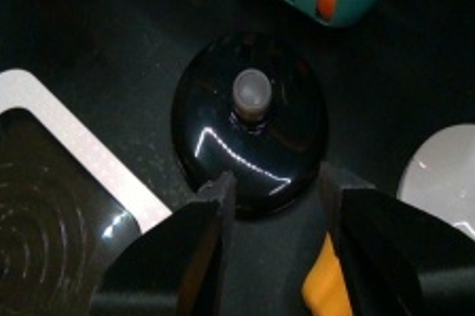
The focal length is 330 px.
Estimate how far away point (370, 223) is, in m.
0.095
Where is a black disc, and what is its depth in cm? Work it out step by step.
Location: (249, 107)
Opposite edges: (172, 125), (325, 125)
Size in pixels = 325 - 172 = 153 px
Actual size ≈ 11.0 cm
Depth = focal length × actual size / size in pixels = 330 × 11.0 / 153 = 23.7 cm
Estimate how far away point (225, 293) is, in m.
0.207
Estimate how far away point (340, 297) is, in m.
0.181
